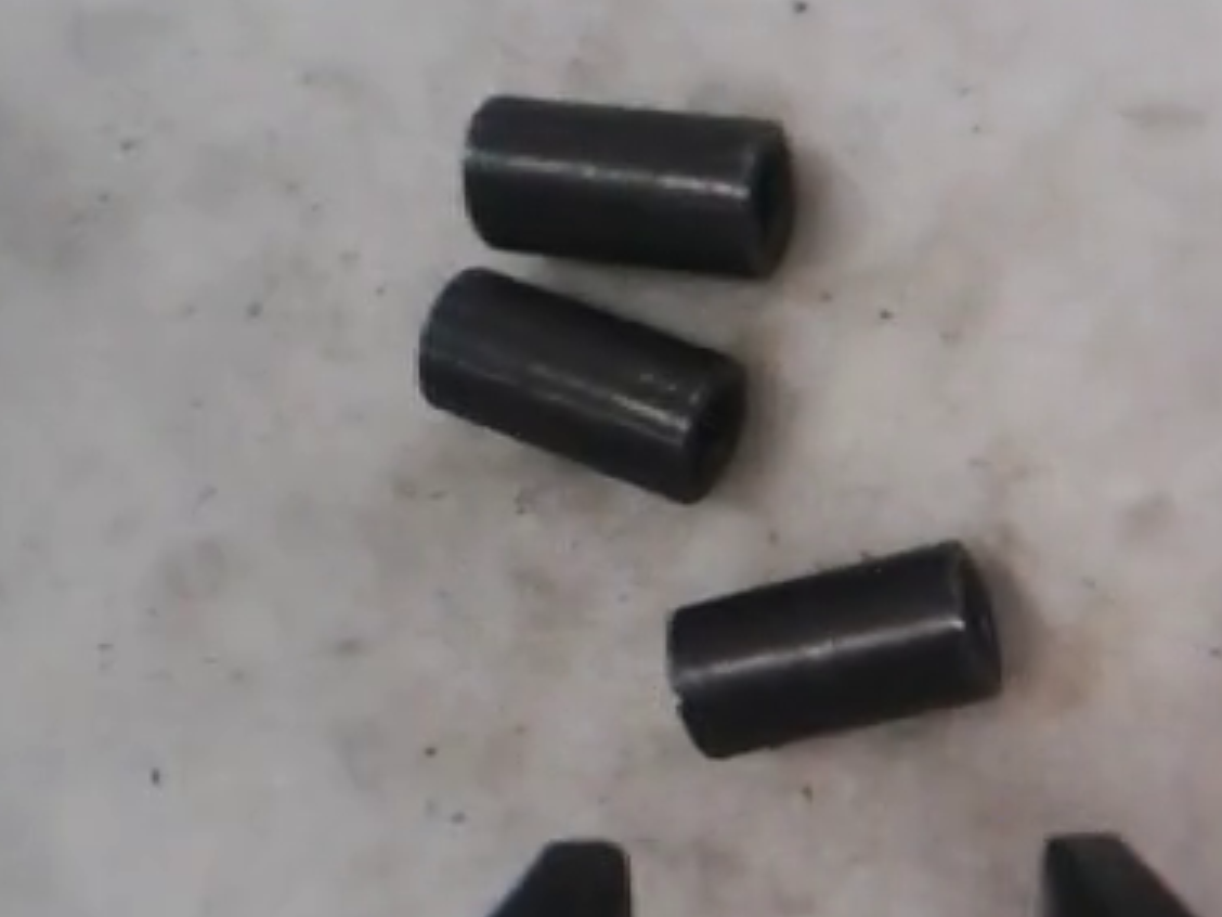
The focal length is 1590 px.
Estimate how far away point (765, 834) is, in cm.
18.6
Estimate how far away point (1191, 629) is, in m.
0.174
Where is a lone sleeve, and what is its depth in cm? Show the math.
Pixel: (836, 648)
Endpoints: (814, 573), (852, 731)
Span in the image = √((852 − 814)² + (731 − 573)²) = 163 px
Actual span ≈ 1.7 cm
Distance from the camera = focal length × actual span / span in the image = 1590 × 1.7 / 163 = 16.6 cm
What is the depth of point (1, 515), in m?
0.210
